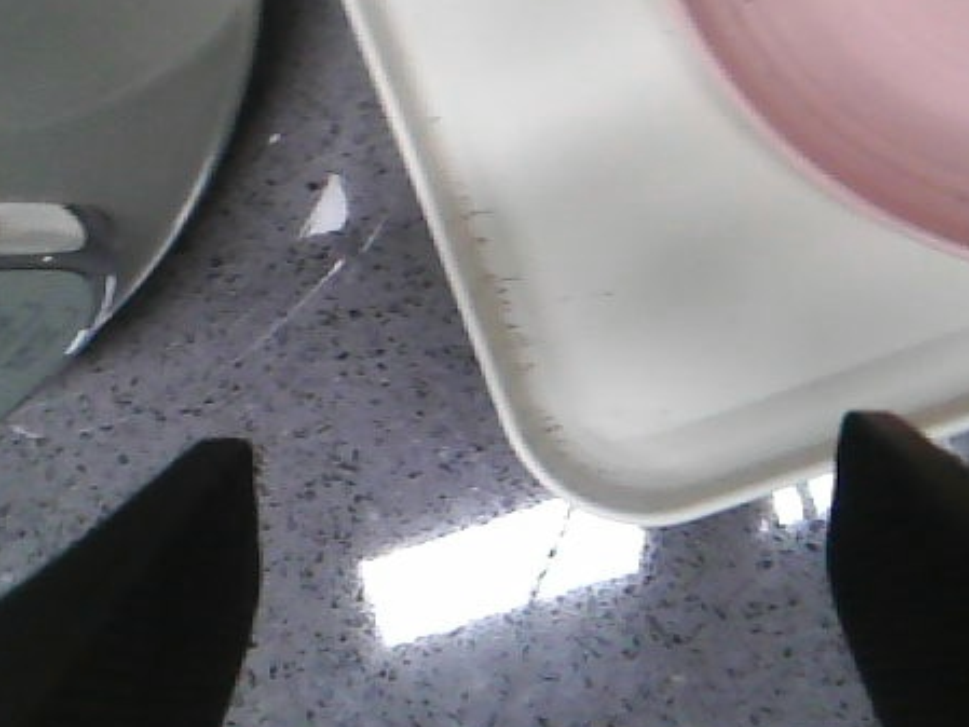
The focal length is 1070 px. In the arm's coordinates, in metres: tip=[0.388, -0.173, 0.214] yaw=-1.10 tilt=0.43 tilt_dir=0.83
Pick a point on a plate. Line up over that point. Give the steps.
Plate: at (909, 102)
Going straight down, the gripper lands at: (616, 364)
Error right in the picture: about 0.068 m
Error up in the picture: about 0.063 m
Picture right, in the arm's axes = (cos(yaw), sin(yaw)) = (cos(-1.10), sin(-1.10)) = (0.454, -0.891)
Picture up, in the arm's axes = (-sin(yaw), cos(yaw)) = (0.891, 0.454)
Move = error right * picture right + error up * picture up = 0.068 * (0.454, -0.891) + 0.063 * (0.891, 0.454) = (0.087, -0.032) m
New position = tip + move = (0.388, -0.173) + (0.087, -0.032) = (0.475, -0.205) m
Length of the move = sqrt(0.087^2 + (-0.032)^2) = 0.093 m
Already lined up (within 0.02 m)? 0.093 >= 0.02, so no
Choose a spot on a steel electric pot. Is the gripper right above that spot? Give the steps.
Steel electric pot: at (48, 78)
Going straight down, the gripper lands at: (616, 364)
Error right in the picture: about -0.093 m
Error up in the picture: about 0.056 m
Picture right, in the arm's axes = (cos(yaw), sin(yaw)) = (cos(-1.10), sin(-1.10)) = (0.454, -0.891)
Picture up, in the arm's axes = (-sin(yaw), cos(yaw)) = (0.891, 0.454)
Move = error right * picture right + error up * picture up = -0.093 * (0.454, -0.891) + 0.056 * (0.891, 0.454) = (0.008, 0.108) m
New position = tip + move = (0.388, -0.173) + (0.008, 0.108) = (0.396, -0.065) m
Length of the move = sqrt(0.008^2 + 0.108^2) = 0.108 m
Lined up (within 0.02 m)? 0.108 >= 0.02, so no
